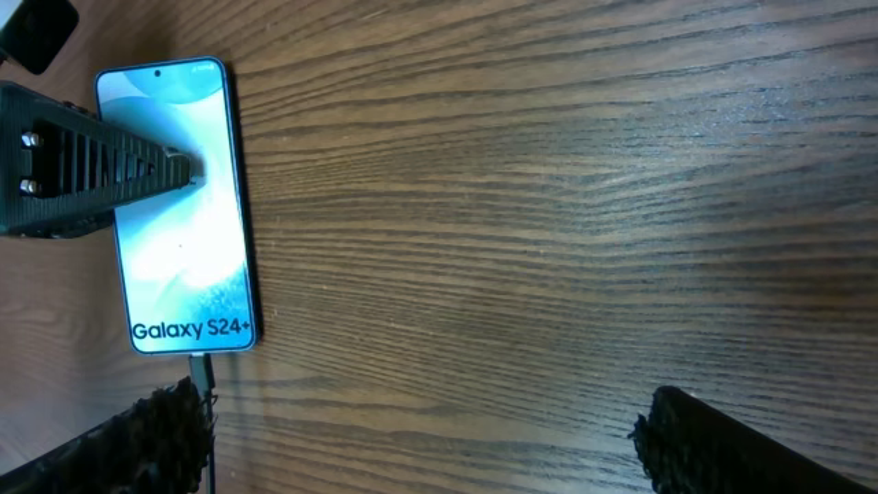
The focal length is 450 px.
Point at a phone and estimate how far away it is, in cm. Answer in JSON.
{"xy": [184, 246], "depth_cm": 24.7}
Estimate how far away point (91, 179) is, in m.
0.191
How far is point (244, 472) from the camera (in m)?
0.283
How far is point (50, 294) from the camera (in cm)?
44.1
